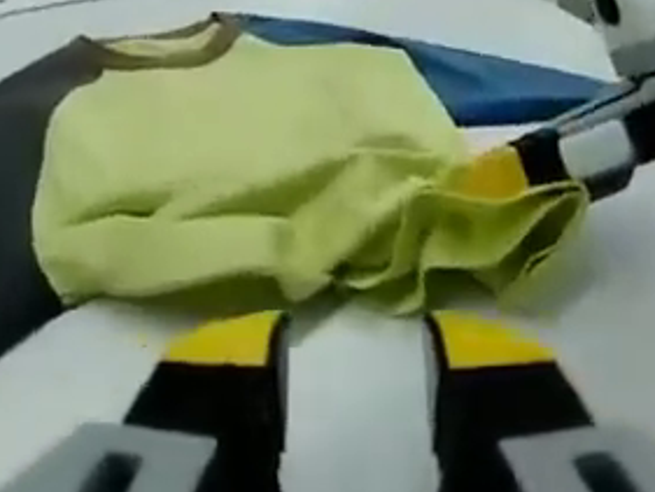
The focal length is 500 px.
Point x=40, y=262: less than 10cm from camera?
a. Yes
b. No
b.
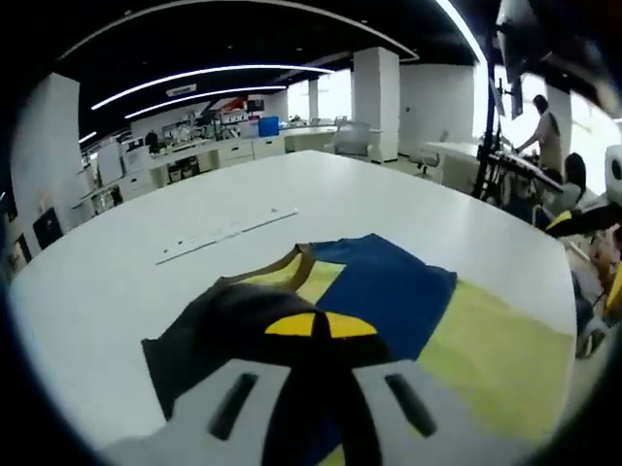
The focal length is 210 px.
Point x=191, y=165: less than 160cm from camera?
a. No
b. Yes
a.
